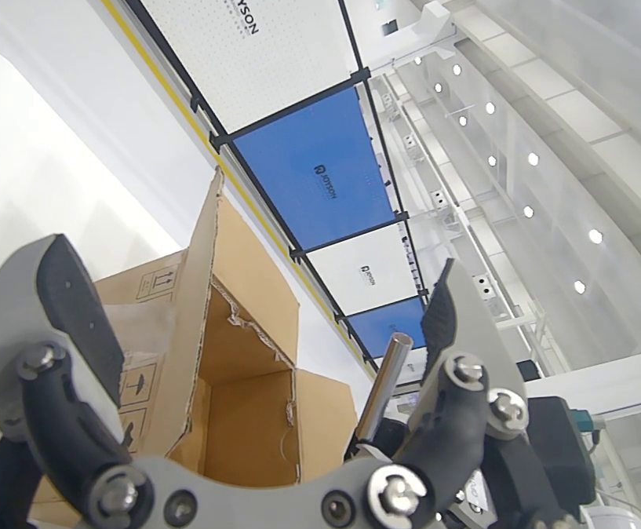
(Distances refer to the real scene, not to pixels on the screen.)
Distance from the spot at pixel (185,12) to the spot at pixel (92,25)?
=> Roughly 0.6 metres.
Of the spot at pixel (92,25) and the spot at pixel (307,56), which one is farther from the camera?
=> The spot at pixel (307,56).
Please estimate how far the spot at pixel (307,56) lies from the spot at pixel (173,141).
=> Roughly 1.0 metres.
